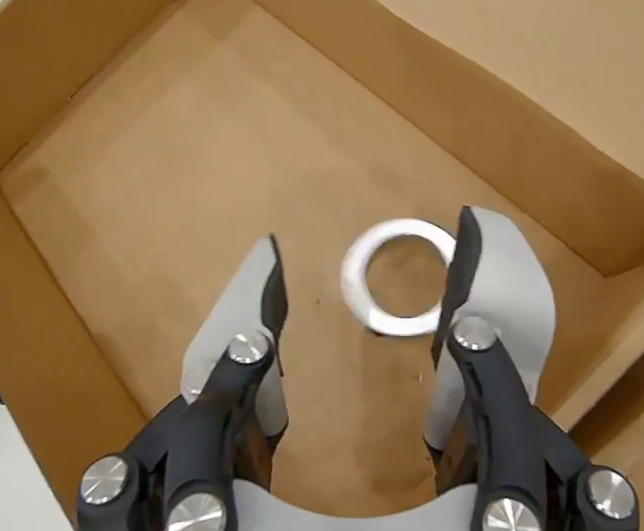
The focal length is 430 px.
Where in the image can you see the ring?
(400, 276)

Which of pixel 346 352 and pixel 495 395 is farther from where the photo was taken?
pixel 346 352

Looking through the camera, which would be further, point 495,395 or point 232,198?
point 232,198

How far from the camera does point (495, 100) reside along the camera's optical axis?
0.15 meters

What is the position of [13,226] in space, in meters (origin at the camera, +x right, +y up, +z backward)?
(-0.177, 0.023, -0.267)

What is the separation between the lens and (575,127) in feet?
0.42

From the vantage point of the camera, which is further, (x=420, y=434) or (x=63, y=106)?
(x=63, y=106)

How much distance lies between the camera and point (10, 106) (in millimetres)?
265

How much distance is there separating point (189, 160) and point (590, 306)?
0.21m

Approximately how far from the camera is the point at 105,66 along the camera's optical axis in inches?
11.10

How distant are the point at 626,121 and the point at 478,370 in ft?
0.36

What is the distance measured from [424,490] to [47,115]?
30.1cm

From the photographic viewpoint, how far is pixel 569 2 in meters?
0.15

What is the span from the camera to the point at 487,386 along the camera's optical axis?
0.08m

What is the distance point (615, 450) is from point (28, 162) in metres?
0.33

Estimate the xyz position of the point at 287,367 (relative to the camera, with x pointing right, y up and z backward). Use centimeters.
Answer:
(-1.7, -4.7, -21.1)

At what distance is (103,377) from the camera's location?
224mm

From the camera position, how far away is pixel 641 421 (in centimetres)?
10.8
